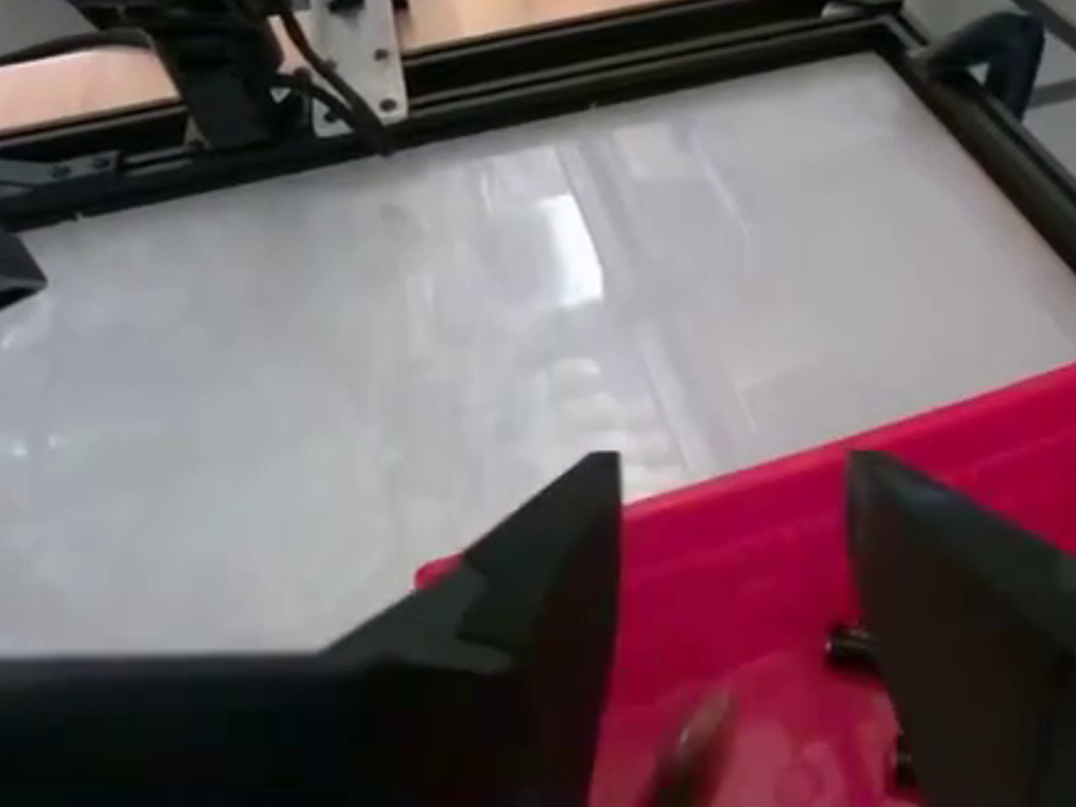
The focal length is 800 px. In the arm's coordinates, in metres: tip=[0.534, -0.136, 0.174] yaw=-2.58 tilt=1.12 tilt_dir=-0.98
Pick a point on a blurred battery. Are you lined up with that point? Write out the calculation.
Blurred battery: at (698, 721)
Going straight down, the gripper lands: below the picture
Error right in the picture ≈ -0.008 m
Error up in the picture ≈ 0.024 m
Picture right, in the arm's axes = (cos(yaw), sin(yaw)) = (cos(-2.58), sin(-2.58)) = (-0.846, -0.533)
Picture up, in the arm's axes = (-sin(yaw), cos(yaw)) = (0.533, -0.846)
Move = error right × picture right + error up × picture up = -0.008 × (-0.846, -0.533) + 0.024 × (0.533, -0.846) = (0.020, -0.016) m
Target = tip + move = (0.534, -0.136) + (0.020, -0.016) = (0.554, -0.152) m
Distance to move = √(0.020² + (-0.016)²) = 0.026 m
Lined up (within 0.02 m)? 0.026 ≥ 0.02, so no
